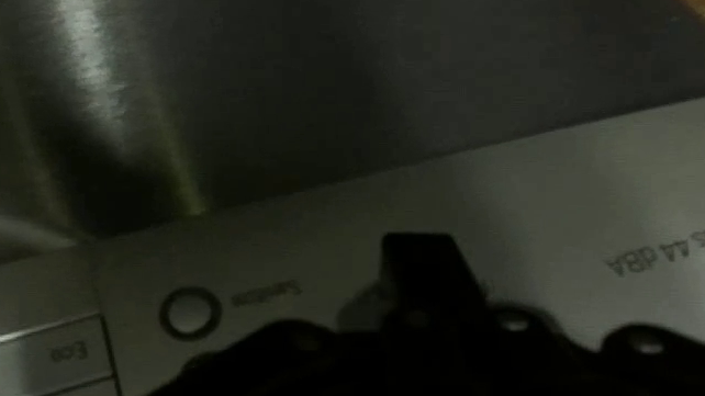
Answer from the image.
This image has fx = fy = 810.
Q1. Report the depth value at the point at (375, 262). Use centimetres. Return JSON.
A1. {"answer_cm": 18.6}

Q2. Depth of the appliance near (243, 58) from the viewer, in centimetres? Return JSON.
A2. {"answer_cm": 25.0}

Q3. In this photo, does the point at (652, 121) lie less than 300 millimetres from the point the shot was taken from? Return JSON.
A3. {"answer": true}

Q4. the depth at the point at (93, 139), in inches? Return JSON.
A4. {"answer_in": 8.8}

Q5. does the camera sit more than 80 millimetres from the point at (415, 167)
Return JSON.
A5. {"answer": true}

